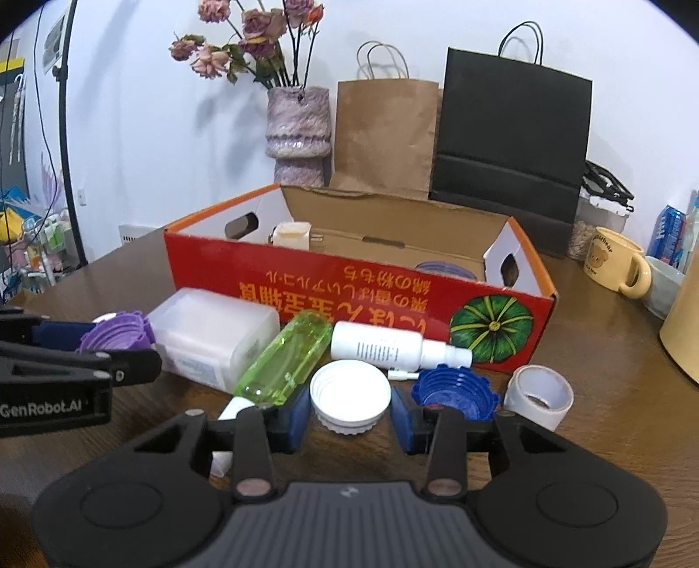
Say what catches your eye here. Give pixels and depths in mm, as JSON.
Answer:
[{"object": "blue cap", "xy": [455, 391], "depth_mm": 191}, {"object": "green bottle", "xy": [284, 363], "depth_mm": 190}, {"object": "white cap", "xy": [351, 398], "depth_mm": 146}]

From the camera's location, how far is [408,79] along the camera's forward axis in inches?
18.66

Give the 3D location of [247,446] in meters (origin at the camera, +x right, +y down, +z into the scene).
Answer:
(-0.025, 0.032, 0.071)

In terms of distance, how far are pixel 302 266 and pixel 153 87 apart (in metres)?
1.031

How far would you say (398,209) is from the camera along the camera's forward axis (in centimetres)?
41.2

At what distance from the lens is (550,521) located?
4.0 cm

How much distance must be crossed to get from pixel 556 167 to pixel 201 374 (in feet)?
1.821

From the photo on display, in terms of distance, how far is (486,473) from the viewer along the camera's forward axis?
156mm

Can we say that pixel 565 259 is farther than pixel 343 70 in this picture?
No

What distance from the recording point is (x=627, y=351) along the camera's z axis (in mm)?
258

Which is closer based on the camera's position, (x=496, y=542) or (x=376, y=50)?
(x=496, y=542)

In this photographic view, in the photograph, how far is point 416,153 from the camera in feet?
1.733

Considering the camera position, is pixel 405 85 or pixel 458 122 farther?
pixel 405 85

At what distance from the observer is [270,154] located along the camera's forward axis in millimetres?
573

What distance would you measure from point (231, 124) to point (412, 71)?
475 mm

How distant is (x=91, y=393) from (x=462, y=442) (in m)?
0.123

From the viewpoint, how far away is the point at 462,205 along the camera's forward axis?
50.5 centimetres

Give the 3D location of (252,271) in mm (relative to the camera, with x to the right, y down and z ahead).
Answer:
(-79, -35, 248)
